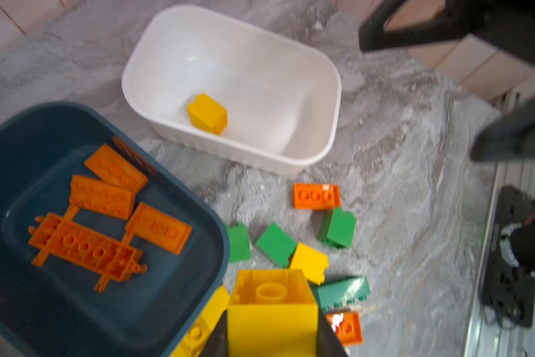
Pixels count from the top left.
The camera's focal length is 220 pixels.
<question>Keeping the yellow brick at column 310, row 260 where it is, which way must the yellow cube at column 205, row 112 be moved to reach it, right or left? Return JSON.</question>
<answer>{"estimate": "right"}</answer>
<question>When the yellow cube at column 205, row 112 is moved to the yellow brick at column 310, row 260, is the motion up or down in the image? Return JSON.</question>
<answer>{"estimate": "down"}</answer>
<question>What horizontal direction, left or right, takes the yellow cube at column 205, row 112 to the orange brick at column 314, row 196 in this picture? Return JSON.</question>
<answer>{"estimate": "right"}</answer>
